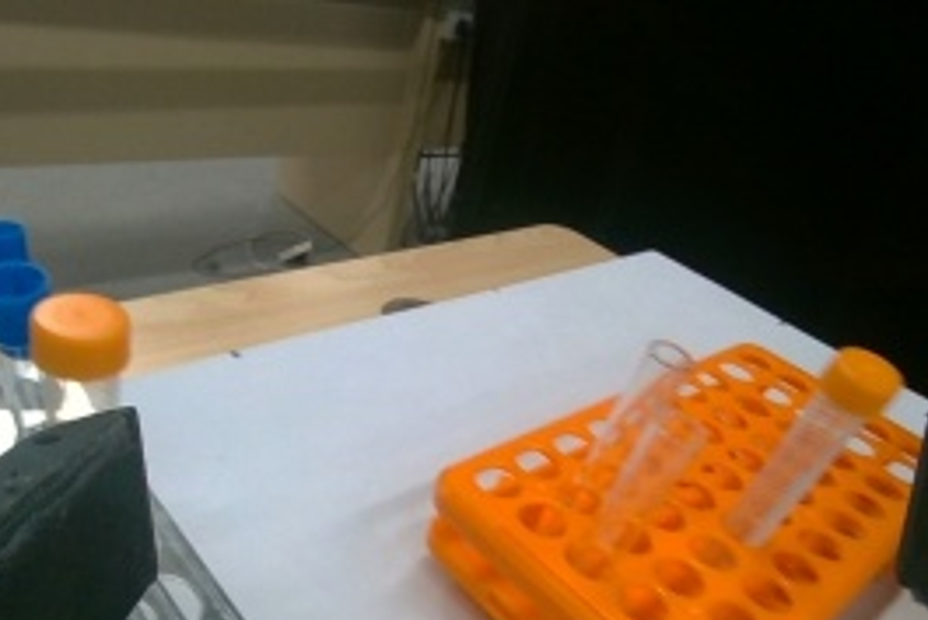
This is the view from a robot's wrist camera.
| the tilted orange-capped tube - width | 1.7 cm |
